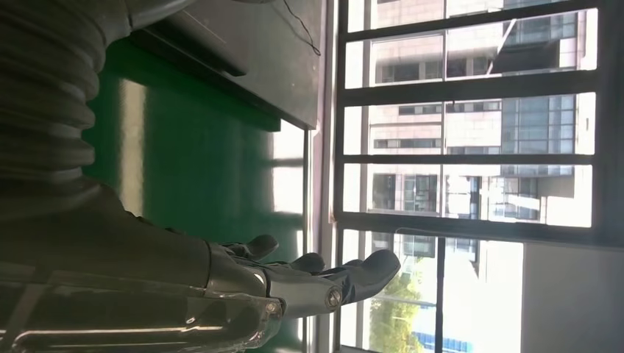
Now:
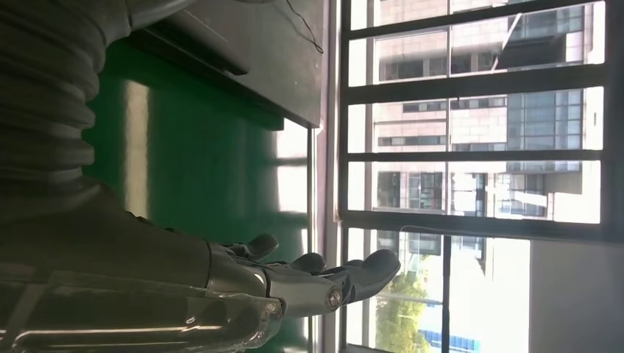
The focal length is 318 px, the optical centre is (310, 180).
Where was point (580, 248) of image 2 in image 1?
[571, 252]
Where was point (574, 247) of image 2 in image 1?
[566, 250]
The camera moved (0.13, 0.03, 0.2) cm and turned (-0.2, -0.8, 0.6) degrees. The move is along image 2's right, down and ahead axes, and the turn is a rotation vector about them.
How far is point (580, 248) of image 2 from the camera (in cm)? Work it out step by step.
Match in image 1: (571, 252)
Lens distortion: small
Without the rotation = (571, 252) rotated by (0.2, 0.8, -0.6) degrees = (579, 249)
Parallax in x = 579 - 580 = -1 px, too small to triangulate
Estimated depth ≈ 284.1 cm
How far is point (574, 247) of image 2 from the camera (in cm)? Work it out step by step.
Match in image 1: (566, 250)
Lens distortion: small
Without the rotation = (566, 250) rotated by (0.2, 0.8, -0.6) degrees = (574, 247)
Parallax in x = 574 - 574 = 0 px, too small to triangulate
Estimated depth ≈ 285.8 cm
